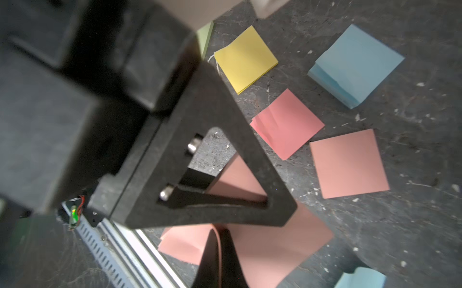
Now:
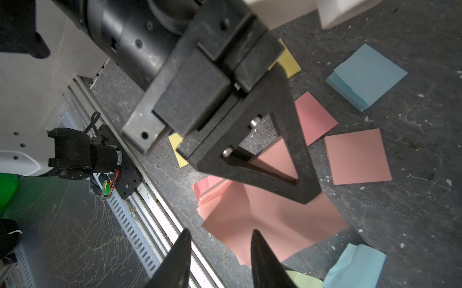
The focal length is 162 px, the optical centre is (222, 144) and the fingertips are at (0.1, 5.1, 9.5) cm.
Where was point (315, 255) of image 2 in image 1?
[306, 279]
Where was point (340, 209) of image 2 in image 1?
[331, 225]
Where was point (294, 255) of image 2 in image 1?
[282, 281]
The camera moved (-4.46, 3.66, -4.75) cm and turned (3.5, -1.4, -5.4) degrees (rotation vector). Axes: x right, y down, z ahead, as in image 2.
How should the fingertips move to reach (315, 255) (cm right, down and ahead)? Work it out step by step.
In image 1: (306, 279)
Lens distortion: small
Without the rotation = (306, 279) rotated by (-3.5, 1.4, 5.4) degrees = (302, 307)
Disparity in y = 307 − 255 = 52 px
Pixels from centre = 307 − 144 = 163 px
Depth = (focal length × move down − pixels from centre × move ahead) ÷ disparity = (162 × 3.66 − 163 × (-4.75)) ÷ 52 = (592.92 − (-774.25)) ÷ 52 = 1367.17 ÷ 52 = 26.3 cm
Right of the camera ≈ 15.1 cm
Down from the camera ≈ 16.9 cm
From the fingertips = (right, down, depth) − fingertips = (15.1, 16.9, 26.3) − (0.1, 5.1, 9.5) = (15.0, 11.8, 16.8) cm
Between the fingers? no
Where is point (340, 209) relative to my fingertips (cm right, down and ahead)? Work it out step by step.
In image 1: (331, 225)
Lens distortion: small
Without the rotation = (331, 225) rotated by (-3.5, 1.4, 5.4) degrees = (332, 250)
Disparity in y = 250 − 209 = 41 px
Pixels from centre = 250 − 144 = 106 px
Depth = (focal length × move down − pixels from centre × move ahead) ÷ disparity = (162 × 3.66 − 106 × (-4.75)) ÷ 41 = (592.92 − (-503.5)) ÷ 41 = 1096.42 ÷ 41 = 26.7 cm
Right of the camera ≈ 19.5 cm
Down from the camera ≈ 10.0 cm
From the fingertips = (right, down, depth) − fingertips = (19.5, 10.0, 26.7) − (0.1, 5.1, 9.5) = (19.4, 4.9, 17.2) cm
Between the fingers? no
